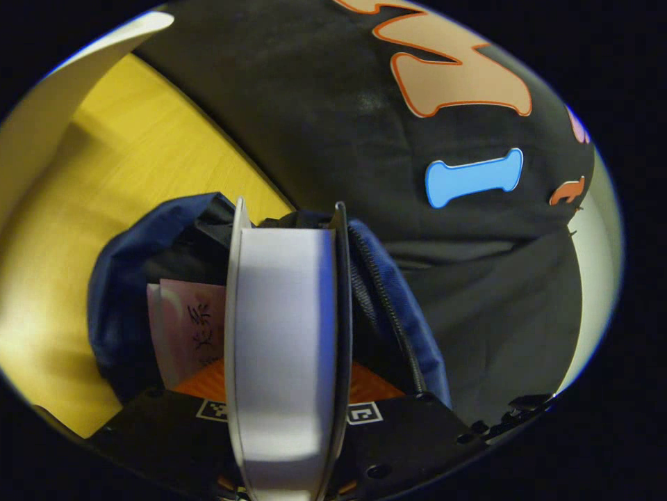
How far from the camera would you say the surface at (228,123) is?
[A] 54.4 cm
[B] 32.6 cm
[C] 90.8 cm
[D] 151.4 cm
[B] 32.6 cm
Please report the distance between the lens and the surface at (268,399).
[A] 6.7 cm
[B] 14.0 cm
[A] 6.7 cm
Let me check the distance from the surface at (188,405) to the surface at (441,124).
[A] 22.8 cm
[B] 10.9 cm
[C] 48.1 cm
[C] 48.1 cm
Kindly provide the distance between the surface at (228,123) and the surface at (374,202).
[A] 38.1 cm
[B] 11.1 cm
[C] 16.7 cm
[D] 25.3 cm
[A] 38.1 cm
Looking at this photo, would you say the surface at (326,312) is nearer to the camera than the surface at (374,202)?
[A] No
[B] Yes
[B] Yes
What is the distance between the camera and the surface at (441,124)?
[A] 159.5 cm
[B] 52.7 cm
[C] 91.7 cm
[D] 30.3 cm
[D] 30.3 cm
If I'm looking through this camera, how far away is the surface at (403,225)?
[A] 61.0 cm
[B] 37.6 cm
[A] 61.0 cm
